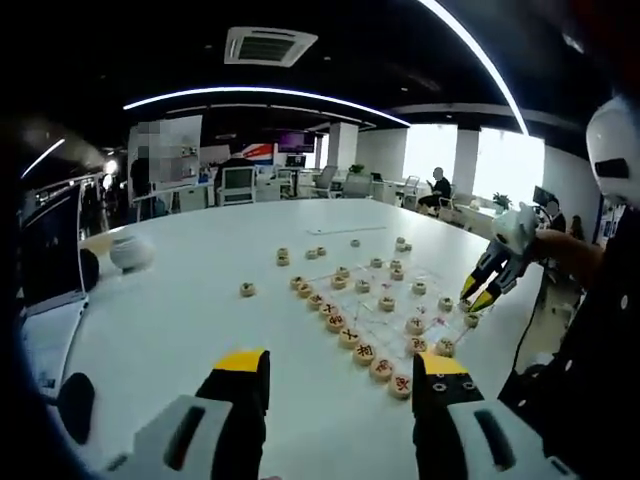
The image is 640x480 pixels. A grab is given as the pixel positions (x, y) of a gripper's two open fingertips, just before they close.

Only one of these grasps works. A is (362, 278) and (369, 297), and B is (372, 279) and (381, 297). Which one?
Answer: A

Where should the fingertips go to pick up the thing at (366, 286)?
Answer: [[349, 285], [374, 289]]

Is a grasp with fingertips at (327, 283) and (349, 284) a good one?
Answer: Yes

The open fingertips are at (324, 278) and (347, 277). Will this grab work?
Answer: No

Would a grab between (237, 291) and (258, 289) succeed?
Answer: Yes

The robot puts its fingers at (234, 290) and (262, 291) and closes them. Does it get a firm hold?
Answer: Yes

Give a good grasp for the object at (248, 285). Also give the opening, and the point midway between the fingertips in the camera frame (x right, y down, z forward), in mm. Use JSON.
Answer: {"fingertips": [[234, 293], [261, 289]], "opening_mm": 46, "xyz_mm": [-144, 54, 324]}

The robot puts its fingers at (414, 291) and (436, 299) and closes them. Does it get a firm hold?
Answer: No

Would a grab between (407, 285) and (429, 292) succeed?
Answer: Yes

